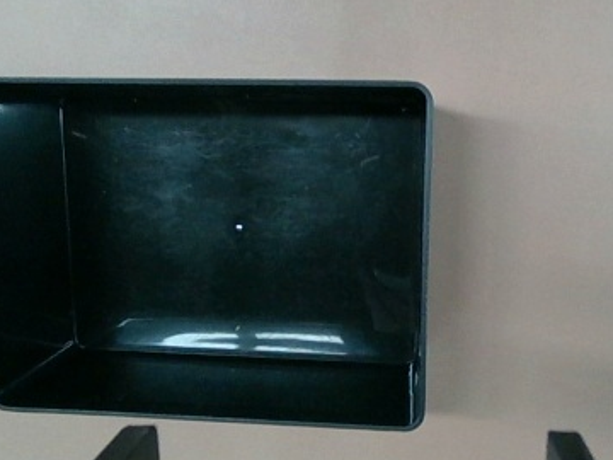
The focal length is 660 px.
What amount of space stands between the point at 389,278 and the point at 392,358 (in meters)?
0.068

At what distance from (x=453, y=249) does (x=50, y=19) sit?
38.6cm

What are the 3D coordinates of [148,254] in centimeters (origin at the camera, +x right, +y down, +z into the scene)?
(-13.1, 2.0, 58.3)

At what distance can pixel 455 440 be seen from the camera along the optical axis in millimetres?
556

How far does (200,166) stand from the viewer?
22.13 inches

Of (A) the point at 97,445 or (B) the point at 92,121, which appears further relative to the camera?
(A) the point at 97,445

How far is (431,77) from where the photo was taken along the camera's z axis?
517 millimetres

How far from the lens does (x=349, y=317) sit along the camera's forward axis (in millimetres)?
556

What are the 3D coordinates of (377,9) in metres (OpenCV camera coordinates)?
(0.057, -0.176, 0.518)

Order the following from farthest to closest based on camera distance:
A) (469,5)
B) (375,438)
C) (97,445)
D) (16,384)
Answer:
(97,445)
(375,438)
(16,384)
(469,5)

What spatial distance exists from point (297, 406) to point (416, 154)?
0.214 meters

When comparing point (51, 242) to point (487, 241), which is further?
point (51, 242)

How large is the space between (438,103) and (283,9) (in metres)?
0.146

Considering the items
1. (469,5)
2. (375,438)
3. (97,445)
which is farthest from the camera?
(97,445)

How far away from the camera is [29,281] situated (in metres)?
0.551

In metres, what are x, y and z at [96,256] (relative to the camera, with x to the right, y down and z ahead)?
(-0.176, 0.022, 0.592)

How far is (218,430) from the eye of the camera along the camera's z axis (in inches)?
23.60

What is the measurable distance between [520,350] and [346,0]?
319 millimetres

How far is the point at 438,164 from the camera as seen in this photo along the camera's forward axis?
0.527 meters

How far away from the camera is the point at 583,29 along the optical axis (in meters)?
0.486

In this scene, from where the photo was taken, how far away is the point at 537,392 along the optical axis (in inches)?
21.08

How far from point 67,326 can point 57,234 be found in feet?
0.261

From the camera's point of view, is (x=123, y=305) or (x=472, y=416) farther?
(x=123, y=305)
